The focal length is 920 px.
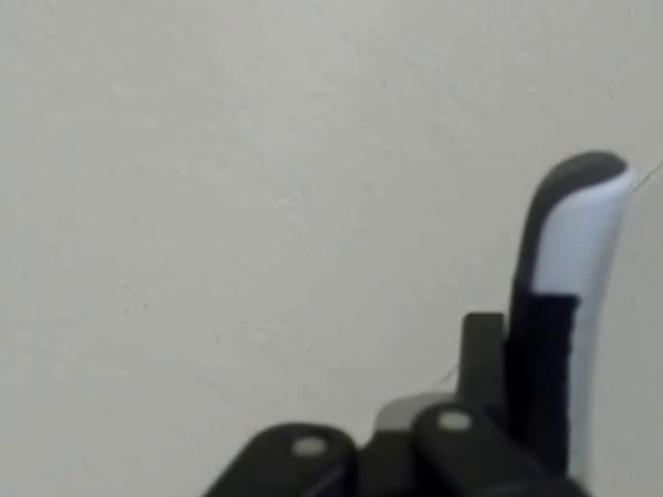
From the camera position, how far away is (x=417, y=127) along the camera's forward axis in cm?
57.6

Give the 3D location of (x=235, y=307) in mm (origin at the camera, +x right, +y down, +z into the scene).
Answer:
(-56, 36, 576)

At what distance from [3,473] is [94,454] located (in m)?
0.05

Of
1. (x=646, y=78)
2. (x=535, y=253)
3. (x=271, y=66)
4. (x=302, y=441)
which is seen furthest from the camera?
(x=646, y=78)

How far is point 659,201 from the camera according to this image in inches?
29.92

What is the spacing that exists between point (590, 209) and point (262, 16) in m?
0.36

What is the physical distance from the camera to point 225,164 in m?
0.51

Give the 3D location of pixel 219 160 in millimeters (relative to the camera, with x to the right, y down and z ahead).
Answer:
(-58, -47, 508)

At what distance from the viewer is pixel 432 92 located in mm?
565

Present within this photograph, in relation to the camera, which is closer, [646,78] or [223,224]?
[223,224]

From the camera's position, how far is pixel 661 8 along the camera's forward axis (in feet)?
2.11

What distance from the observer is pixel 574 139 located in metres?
0.67

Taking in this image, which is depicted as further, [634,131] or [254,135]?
[634,131]

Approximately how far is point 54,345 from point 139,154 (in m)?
0.12

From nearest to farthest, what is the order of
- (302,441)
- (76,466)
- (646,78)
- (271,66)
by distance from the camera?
1. (302,441)
2. (271,66)
3. (76,466)
4. (646,78)

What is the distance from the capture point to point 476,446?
0.11m

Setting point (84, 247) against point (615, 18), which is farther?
point (615, 18)

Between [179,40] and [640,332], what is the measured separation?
0.44 meters

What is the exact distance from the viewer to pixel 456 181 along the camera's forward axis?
625 mm

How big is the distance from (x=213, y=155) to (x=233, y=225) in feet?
0.17

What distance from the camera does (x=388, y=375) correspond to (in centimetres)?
70.8

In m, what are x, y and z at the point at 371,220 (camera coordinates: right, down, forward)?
(0.027, -0.018, 0.600)

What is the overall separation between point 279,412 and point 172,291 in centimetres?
15.1
